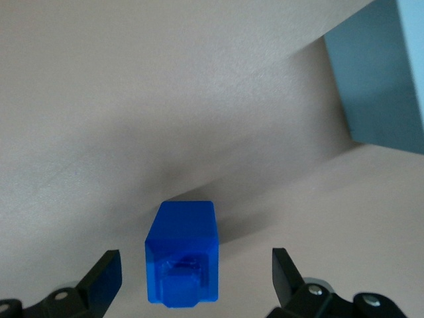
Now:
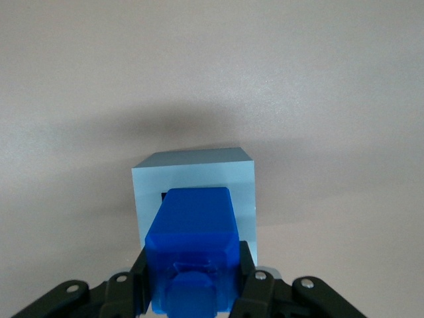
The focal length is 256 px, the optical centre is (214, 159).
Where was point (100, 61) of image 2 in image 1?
out of view
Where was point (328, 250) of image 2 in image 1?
out of view
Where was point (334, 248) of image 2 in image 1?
out of view
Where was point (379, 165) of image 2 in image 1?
out of view
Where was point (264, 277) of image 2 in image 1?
on the gripper
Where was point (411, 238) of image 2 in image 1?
out of view
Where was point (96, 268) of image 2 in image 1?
[276, 209]
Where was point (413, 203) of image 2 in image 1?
out of view
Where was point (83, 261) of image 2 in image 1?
[259, 204]
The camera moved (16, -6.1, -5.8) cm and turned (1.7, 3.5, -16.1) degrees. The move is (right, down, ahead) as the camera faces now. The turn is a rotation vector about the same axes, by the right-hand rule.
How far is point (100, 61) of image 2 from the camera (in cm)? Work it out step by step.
Match in image 1: out of view, so can't triangulate
Depth by eye ≈ 25.7 cm
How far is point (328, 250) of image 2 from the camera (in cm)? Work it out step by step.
Match in image 1: out of view, so can't triangulate
Depth by eye ≈ 29.3 cm
